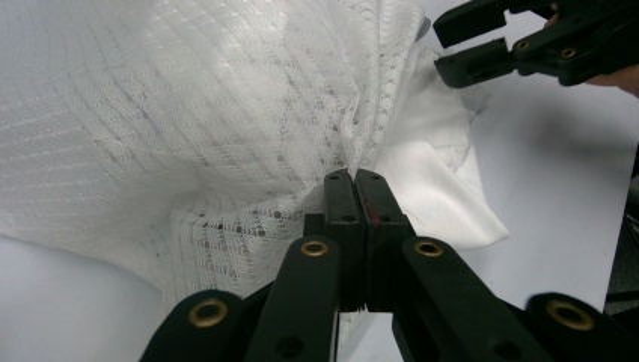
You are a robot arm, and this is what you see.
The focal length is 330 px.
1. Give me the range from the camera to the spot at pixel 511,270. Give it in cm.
20.4
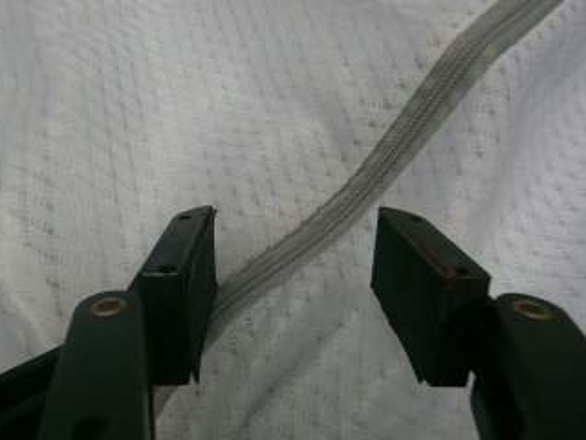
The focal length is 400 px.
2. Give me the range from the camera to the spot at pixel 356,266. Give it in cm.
11.8
